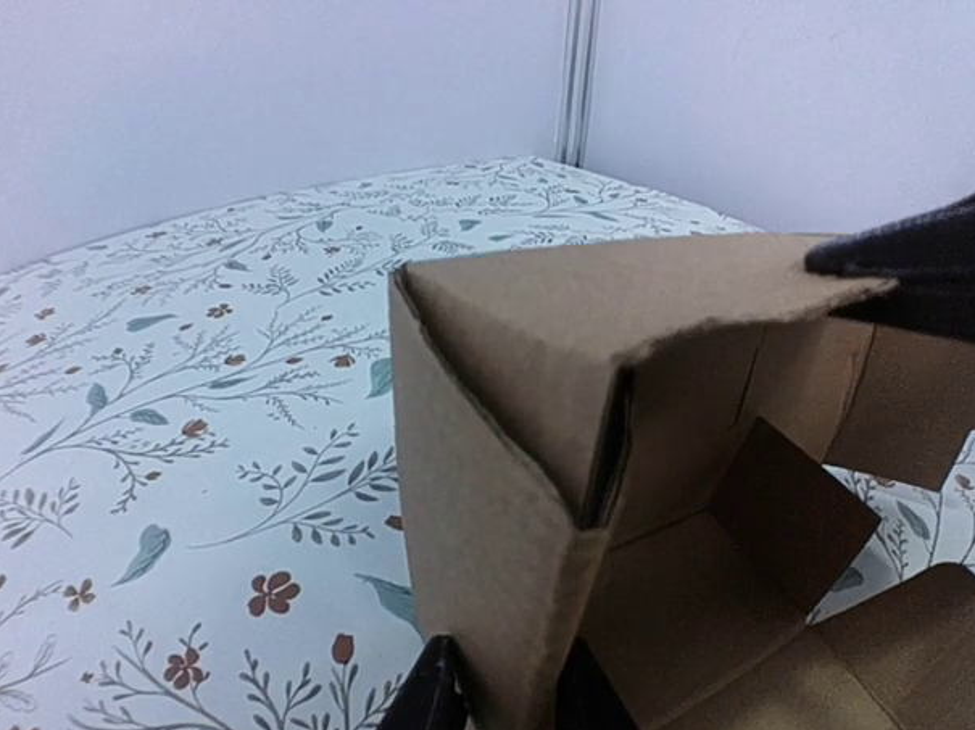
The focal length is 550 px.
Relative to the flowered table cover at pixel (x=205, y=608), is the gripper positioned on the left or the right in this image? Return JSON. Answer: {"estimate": "right"}
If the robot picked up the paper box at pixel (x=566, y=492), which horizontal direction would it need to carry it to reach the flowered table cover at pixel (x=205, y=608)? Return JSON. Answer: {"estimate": "left"}
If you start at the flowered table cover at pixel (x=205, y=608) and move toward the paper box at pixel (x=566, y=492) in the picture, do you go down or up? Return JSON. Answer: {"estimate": "up"}
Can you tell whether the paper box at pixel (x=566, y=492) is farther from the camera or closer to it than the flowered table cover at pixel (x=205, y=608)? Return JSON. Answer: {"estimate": "closer"}
